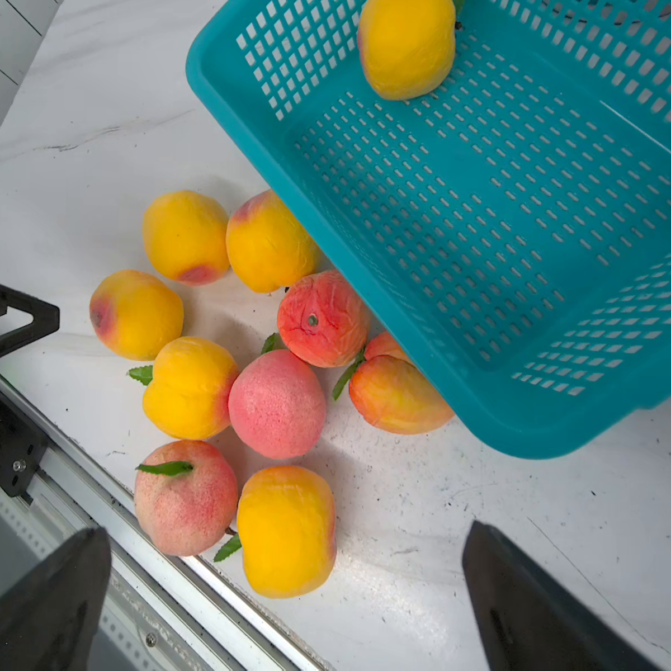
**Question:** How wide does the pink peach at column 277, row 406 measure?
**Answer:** 7.2 centimetres

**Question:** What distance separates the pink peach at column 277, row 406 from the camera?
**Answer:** 26.1 centimetres

